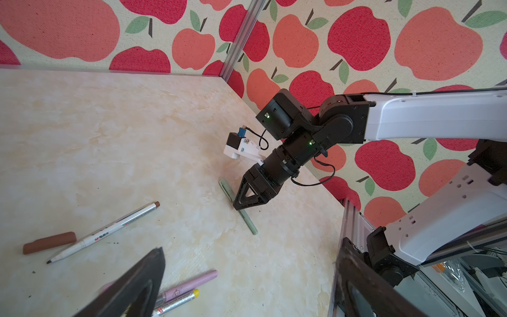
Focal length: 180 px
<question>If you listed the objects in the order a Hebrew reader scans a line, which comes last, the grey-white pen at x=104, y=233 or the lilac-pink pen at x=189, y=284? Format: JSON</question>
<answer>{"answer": "the grey-white pen"}</answer>
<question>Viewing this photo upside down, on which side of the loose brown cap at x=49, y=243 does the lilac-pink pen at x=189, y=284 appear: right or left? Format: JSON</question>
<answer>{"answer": "left"}</answer>
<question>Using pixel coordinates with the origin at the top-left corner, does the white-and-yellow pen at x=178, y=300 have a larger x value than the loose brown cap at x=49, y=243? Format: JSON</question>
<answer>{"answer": "yes"}</answer>
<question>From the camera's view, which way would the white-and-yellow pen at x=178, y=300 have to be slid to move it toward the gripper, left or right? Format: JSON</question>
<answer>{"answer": "right"}</answer>
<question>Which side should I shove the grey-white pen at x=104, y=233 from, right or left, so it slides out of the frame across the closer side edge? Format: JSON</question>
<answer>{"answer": "right"}</answer>
